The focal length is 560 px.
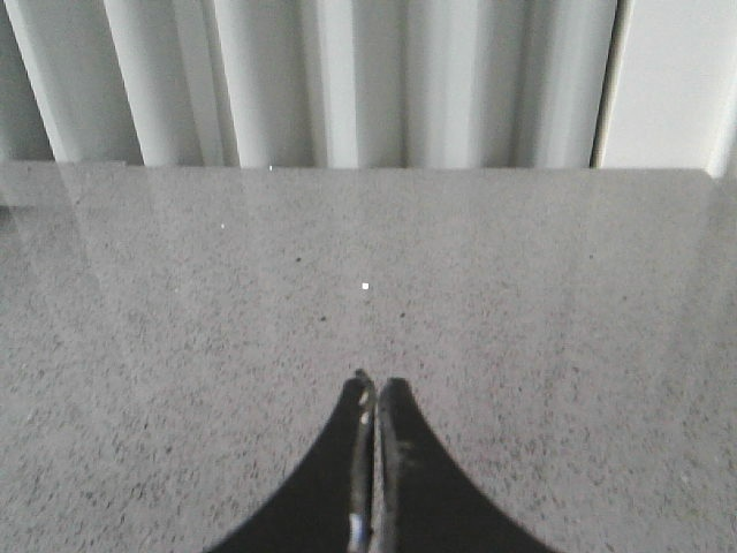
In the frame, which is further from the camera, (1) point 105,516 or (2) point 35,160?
(2) point 35,160

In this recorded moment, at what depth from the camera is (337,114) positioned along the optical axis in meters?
0.637

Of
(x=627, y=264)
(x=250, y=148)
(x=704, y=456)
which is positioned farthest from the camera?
(x=250, y=148)

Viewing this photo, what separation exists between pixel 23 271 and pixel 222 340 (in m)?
0.219

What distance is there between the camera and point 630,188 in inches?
23.17

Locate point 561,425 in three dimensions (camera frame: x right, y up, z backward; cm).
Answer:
(10.8, -9.3, -32.5)

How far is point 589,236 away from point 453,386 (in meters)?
0.234

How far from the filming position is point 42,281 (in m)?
0.476

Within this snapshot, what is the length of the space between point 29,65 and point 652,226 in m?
0.701

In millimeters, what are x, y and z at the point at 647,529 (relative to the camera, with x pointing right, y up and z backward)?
(130, -125, -269)

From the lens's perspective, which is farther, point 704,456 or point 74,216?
point 74,216

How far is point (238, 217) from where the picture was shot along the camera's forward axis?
0.569 metres

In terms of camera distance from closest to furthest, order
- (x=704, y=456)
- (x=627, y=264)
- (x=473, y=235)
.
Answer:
(x=704, y=456), (x=627, y=264), (x=473, y=235)

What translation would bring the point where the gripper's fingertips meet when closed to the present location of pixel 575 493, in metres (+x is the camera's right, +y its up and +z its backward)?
(0.102, -0.084, -0.170)

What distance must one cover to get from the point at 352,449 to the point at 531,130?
0.615 m

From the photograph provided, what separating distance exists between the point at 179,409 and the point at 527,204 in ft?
1.262

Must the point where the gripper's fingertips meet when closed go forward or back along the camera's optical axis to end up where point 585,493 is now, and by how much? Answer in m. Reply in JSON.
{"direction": "forward", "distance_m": 0.170}

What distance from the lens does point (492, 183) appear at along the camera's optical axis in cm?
61.5

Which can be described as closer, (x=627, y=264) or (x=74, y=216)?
(x=627, y=264)

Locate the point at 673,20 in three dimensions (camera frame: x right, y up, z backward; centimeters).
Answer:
(28.7, 23.3, -54.4)

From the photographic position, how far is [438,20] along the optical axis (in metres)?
0.582

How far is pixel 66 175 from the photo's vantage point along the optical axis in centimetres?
67.4

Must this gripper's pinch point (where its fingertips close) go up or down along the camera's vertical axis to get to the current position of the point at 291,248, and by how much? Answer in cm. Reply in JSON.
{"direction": "up", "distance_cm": 4.6}

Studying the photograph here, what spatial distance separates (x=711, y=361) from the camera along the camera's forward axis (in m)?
0.367

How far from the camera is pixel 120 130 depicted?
0.698 m

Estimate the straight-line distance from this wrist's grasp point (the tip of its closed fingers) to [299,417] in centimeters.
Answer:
23.3
